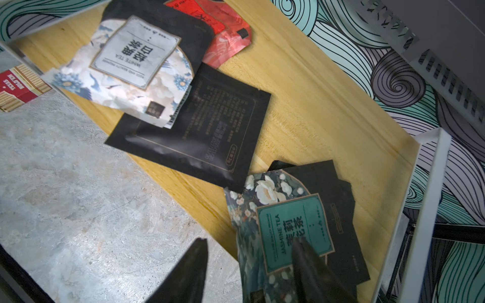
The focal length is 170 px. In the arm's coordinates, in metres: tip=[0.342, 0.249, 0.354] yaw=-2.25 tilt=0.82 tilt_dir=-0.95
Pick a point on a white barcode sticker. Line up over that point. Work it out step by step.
White barcode sticker: at (169, 124)
Where the gripper would land: (241, 241)
Gap right in the image ≈ -0.052 m
Gap up in the image ≈ 0.069 m
Image right, in the arm's axes = (cos(yaw), sin(yaw)) = (cos(-2.25), sin(-2.25)) = (-0.628, -0.778)
Image up, in the arm's axes = (-sin(yaw), cos(yaw)) = (0.778, -0.628)
Move = gap right × image right + gap up × image up = -0.052 × (-0.628, -0.778) + 0.069 × (0.778, -0.628) = (0.086, -0.003) m
Goal = tip + move = (0.342, 0.249) + (0.086, -0.003) = (0.428, 0.246) m
Distance to move = √(0.086² + (-0.003)²) = 0.086 m
Lined up before the move (within 0.02 m)? 0.086 ≥ 0.02, so no
